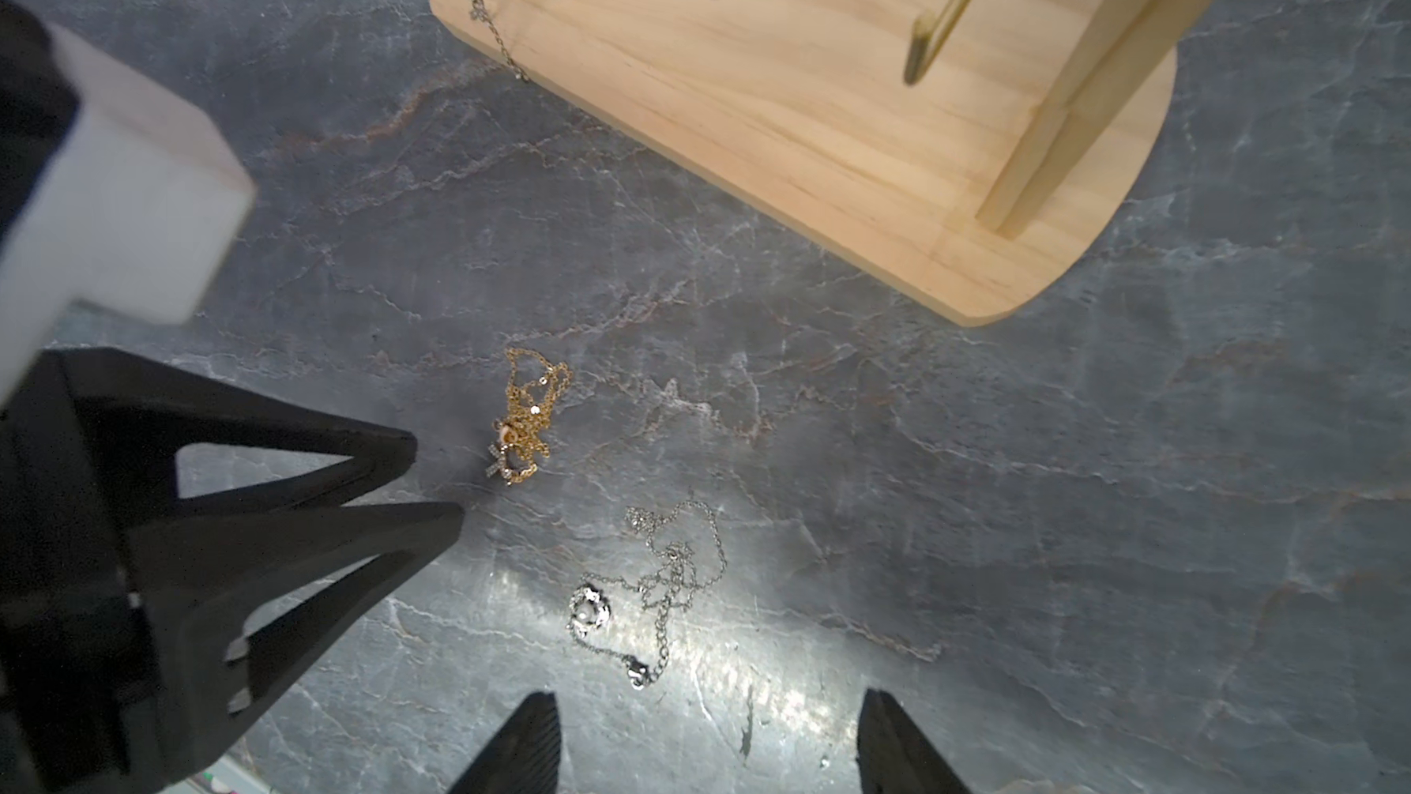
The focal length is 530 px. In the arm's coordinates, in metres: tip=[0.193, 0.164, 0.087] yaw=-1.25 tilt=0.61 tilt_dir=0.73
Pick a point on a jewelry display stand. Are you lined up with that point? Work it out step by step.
Jewelry display stand: at (959, 178)
Where the gripper would land if lowered vertically: (770, 617)
Gap right in the image ≈ 0.056 m
Gap up in the image ≈ 0.121 m
Image right, in the arm's axes = (cos(yaw), sin(yaw)) = (cos(-1.25), sin(-1.25)) = (0.315, -0.949)
Image up, in the arm's axes = (-sin(yaw), cos(yaw)) = (0.949, 0.315)
Move = gap right * image right + gap up * image up = 0.056 * (0.315, -0.949) + 0.121 * (0.949, 0.315) = (0.132, -0.015) m
New position = tip + move = (0.193, 0.164) + (0.132, -0.015) = (0.325, 0.149) m
Length of the move = sqrt(0.132^2 + (-0.015)^2) = 0.133 m
Lined up (within 0.02 m)? 0.133 >= 0.02, so no
